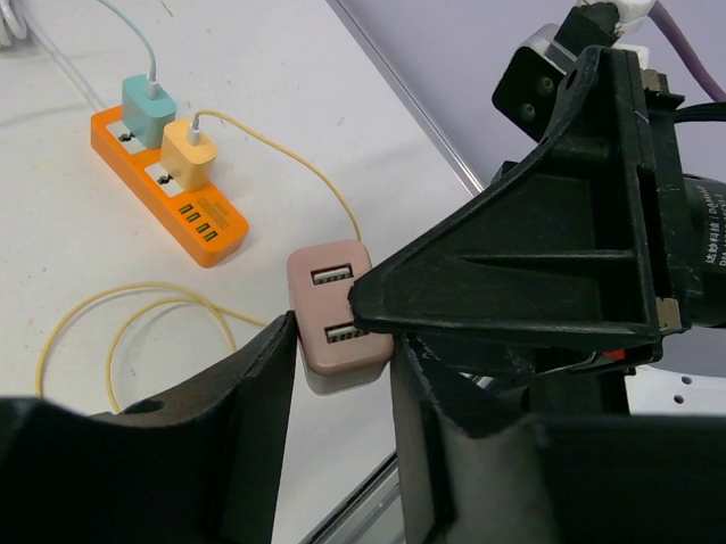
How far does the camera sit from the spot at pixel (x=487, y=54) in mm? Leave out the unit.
601

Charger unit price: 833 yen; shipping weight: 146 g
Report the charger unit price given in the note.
833 yen

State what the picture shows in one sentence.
A black robotic gripper is holding a pink USB charger over a white table with an orange power strip on it.

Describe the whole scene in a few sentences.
A black robotic gripper holds a pink block with two USB ports above a white surface. Behind it, an orange power strip has a teal charger and a yellow charger plugged into it, each with a cable attached. A yellow cable loops across the table, and parts of another black robotic mechanism are visible on the right.

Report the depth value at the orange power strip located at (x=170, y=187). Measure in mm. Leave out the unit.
379

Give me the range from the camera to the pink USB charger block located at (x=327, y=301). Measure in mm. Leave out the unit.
128

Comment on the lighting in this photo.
Bright and fairly even

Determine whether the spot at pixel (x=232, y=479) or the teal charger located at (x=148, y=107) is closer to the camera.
spot at pixel (x=232, y=479)

